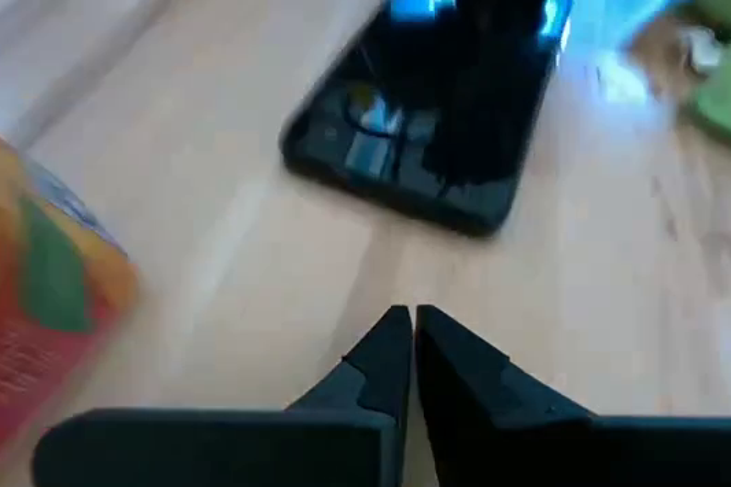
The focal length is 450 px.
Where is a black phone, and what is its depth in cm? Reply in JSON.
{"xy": [410, 129], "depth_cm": 14.1}
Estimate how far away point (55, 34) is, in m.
0.170
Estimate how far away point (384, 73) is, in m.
0.157
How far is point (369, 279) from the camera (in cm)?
12.6
